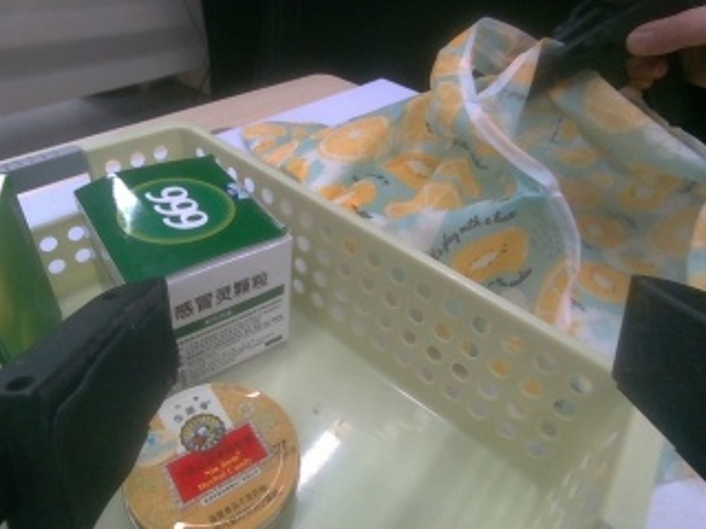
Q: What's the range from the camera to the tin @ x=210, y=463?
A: 7.5 inches.
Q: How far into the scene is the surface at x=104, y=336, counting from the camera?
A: 2.7 inches.
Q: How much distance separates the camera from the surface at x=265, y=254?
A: 8.7 inches.
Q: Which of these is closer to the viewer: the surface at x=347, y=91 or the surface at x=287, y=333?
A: The surface at x=287, y=333.
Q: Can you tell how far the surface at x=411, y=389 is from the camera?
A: 10.1 inches.
